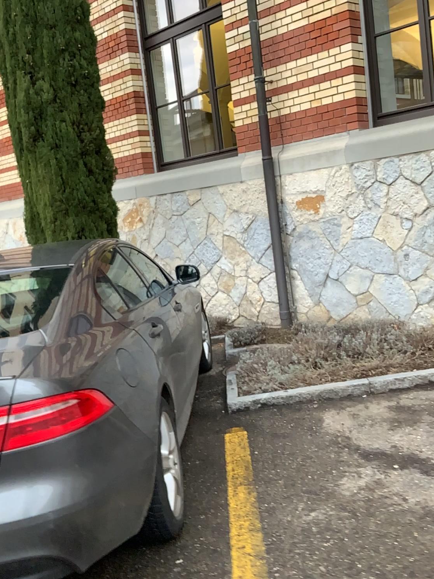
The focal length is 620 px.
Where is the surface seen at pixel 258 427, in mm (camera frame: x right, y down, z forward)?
(270, 895, 4087)

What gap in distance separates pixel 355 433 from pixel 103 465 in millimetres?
1930

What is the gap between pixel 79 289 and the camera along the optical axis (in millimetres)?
2831

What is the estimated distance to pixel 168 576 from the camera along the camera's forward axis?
2.54 m

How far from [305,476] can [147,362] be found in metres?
1.11

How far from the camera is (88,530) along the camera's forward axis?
7.24 ft

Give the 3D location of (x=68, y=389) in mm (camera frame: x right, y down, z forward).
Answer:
(-562, 377, 2366)

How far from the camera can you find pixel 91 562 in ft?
8.24

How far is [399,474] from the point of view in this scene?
3115 mm

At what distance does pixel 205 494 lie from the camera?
3.20 m

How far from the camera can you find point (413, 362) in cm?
468

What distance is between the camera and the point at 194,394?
4.82 m

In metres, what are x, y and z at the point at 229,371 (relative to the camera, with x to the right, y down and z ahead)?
(0.09, 0.63, 4.81)

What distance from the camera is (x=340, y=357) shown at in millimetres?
4799
